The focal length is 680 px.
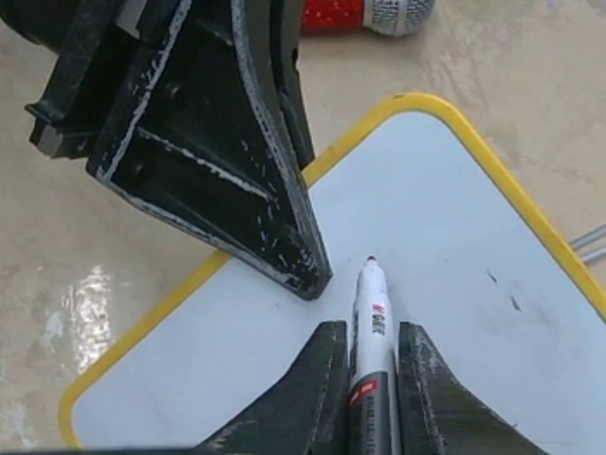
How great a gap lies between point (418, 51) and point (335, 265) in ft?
0.87

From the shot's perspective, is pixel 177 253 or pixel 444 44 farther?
pixel 444 44

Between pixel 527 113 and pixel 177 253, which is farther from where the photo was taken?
pixel 527 113

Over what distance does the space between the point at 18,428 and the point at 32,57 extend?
22.5 centimetres

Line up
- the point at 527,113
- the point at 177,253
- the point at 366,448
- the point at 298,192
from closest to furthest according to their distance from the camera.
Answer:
the point at 366,448 → the point at 298,192 → the point at 177,253 → the point at 527,113

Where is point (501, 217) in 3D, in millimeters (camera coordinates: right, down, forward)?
(62, -3, 208)

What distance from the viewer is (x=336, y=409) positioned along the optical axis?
0.10 m

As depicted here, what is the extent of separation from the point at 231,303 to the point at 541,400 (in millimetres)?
112

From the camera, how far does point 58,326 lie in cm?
37.0

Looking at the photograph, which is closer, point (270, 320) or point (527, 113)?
point (270, 320)

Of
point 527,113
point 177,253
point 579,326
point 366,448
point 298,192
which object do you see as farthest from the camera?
point 527,113

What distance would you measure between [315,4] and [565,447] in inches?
12.20

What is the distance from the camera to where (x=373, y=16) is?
0.43 metres

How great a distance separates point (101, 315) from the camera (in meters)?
0.37

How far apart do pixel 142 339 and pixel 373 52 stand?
0.27m

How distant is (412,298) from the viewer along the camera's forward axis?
221mm

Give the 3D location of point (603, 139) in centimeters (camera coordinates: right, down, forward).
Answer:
(19.5, -5.8, 42.7)

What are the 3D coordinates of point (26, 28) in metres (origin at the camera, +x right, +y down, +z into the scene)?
(-0.091, -0.066, 0.240)

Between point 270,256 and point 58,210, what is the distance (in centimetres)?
21.0

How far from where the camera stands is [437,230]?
21.6cm

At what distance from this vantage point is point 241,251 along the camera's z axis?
23.3 cm

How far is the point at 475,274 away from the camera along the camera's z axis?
0.696 feet

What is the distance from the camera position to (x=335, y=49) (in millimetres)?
450
